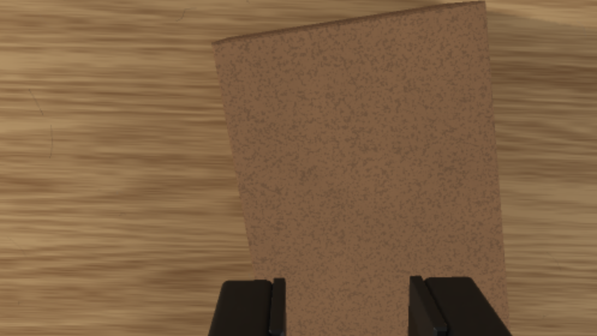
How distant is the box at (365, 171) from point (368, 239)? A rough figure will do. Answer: They're about 3 cm apart.
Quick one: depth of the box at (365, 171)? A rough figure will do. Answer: 21 cm.
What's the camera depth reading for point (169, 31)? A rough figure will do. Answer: It's about 25 cm away.
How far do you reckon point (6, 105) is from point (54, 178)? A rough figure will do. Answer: Around 4 cm.
